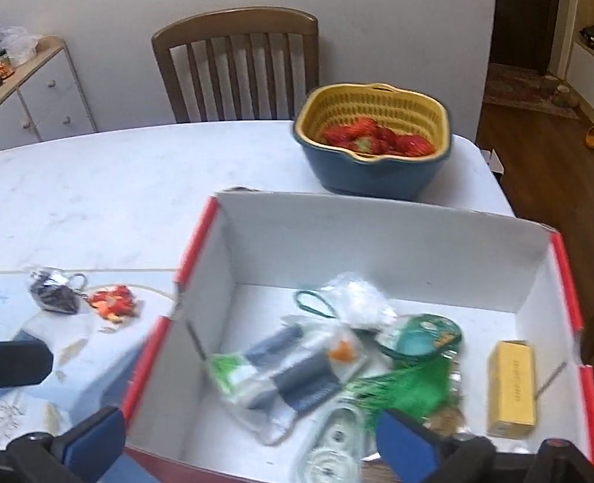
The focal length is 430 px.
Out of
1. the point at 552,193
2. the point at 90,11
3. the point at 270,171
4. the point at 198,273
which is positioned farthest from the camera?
the point at 552,193

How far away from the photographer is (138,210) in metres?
0.477

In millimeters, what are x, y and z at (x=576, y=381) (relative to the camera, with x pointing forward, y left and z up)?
(220, -177, -77)

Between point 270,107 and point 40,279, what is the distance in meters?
0.884

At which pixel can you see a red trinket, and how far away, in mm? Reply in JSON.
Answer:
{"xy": [112, 302], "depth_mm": 369}

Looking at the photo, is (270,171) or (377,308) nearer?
(377,308)

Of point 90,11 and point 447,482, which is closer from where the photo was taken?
point 447,482

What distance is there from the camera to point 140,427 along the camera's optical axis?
0.691 feet

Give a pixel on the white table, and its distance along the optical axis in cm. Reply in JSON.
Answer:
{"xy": [77, 194], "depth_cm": 51.3}

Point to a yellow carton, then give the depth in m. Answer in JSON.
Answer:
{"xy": [512, 389], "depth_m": 0.278}

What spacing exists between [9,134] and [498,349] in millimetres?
1053

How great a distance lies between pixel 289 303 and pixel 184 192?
20.5cm

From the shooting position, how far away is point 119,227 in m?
0.458

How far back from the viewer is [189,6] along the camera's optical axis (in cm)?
99.0

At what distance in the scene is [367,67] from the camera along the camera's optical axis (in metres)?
1.104

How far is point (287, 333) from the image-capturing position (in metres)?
0.286

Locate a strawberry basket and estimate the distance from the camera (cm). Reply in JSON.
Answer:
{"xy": [374, 144], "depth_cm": 44.0}

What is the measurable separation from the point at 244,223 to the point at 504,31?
97.65 inches

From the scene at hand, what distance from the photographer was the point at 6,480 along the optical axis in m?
0.062

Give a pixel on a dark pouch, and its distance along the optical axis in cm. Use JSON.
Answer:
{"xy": [56, 287], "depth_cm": 35.6}

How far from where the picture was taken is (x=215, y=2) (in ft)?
3.239

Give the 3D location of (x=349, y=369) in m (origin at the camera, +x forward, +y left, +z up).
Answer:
(0.307, -0.039, -0.092)
